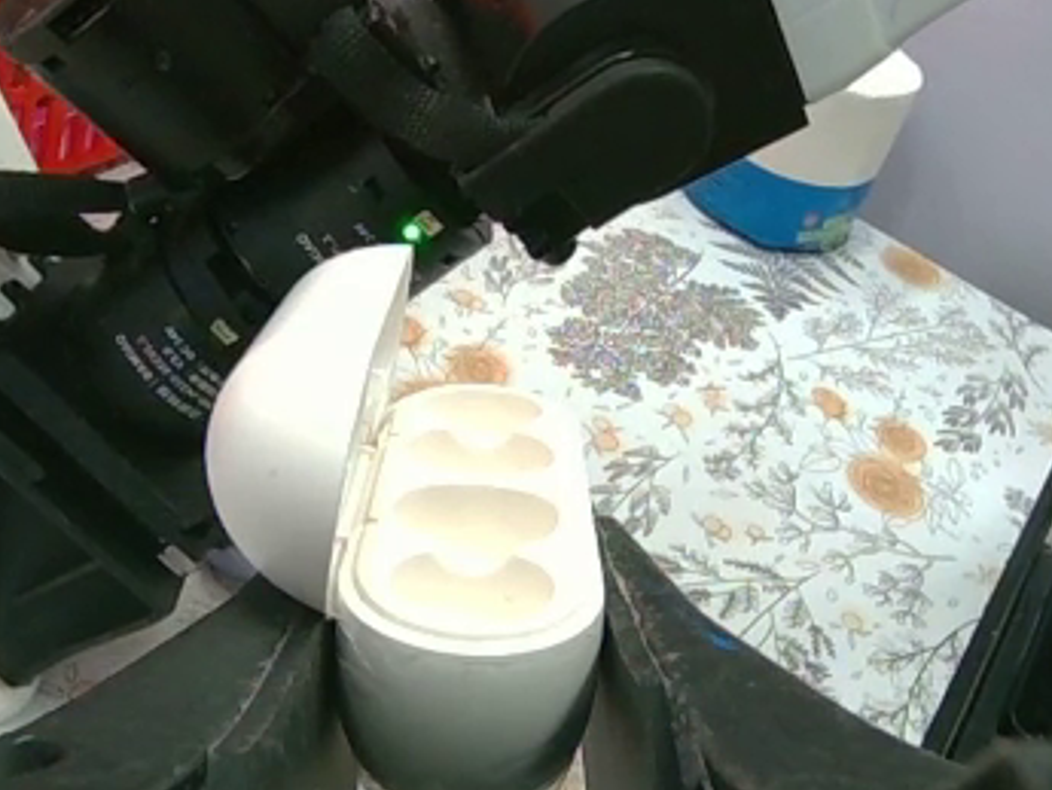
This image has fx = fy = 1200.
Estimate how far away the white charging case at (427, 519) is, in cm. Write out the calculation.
True size ≈ 5.5 cm
Opposite edges: (294, 291), (566, 758)
Size in the image = √((566 - 294)² + (758 - 291)²) = 540 px
Depth = focal length × true size / size in the image = 1200 × 5.5 / 540 = 12.2 cm
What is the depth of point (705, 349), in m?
0.612
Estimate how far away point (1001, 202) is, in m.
0.759
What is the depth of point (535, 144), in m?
0.253
